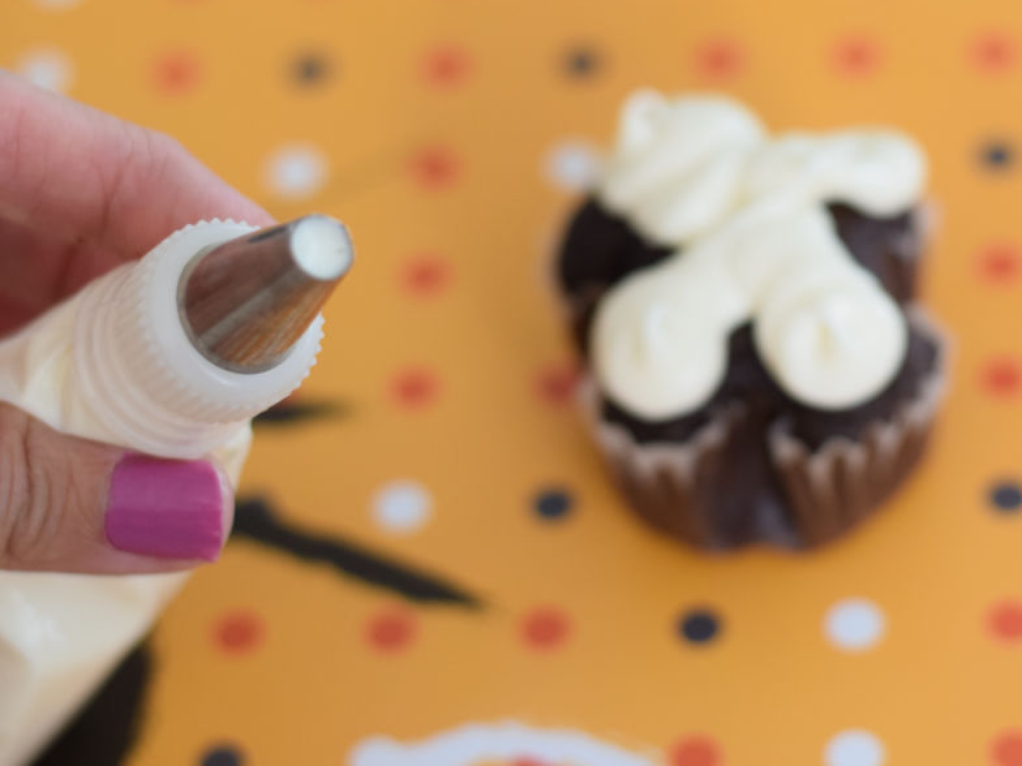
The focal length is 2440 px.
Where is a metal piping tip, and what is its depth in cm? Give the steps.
Pixel: (261, 291)
Opposite edges: (190, 343), (346, 227)
Size in pixels = √((346 − 190)² + (343 − 227)²) = 194 px
Actual size ≈ 2.2 cm
Distance from the camera = focal length × actual size / size in pixels = 2440 × 2.2 / 194 = 27.7 cm
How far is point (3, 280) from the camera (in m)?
0.361
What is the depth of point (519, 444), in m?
0.382
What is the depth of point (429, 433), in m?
0.383
